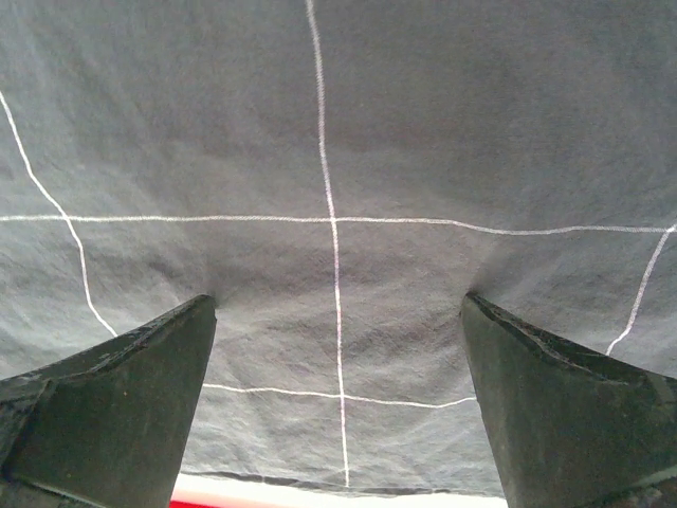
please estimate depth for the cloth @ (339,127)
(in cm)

11.3 cm

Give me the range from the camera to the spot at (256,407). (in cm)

19.1 cm

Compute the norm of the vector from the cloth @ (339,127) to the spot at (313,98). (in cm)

1.0 cm

